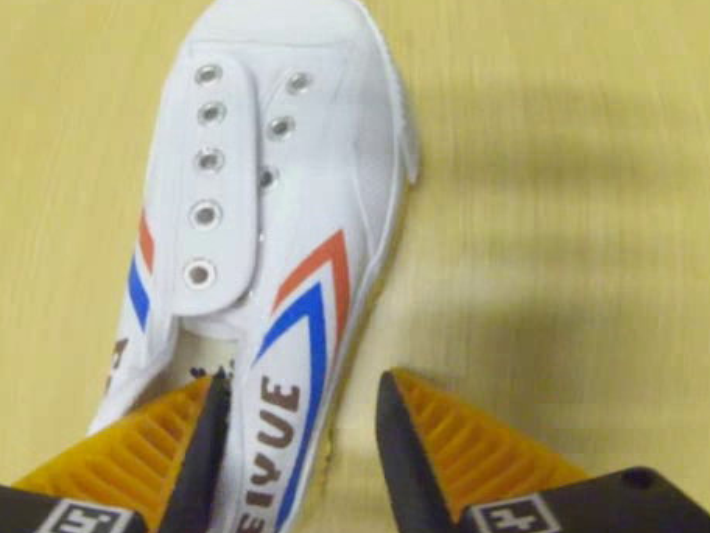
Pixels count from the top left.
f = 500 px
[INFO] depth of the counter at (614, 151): 167 millimeters
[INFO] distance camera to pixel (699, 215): 157 millimeters
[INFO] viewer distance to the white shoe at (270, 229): 140 millimeters
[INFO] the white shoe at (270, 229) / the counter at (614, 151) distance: 130 millimeters
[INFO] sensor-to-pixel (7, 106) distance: 217 millimeters
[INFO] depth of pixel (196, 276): 136 millimeters
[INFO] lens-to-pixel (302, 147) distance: 145 millimeters
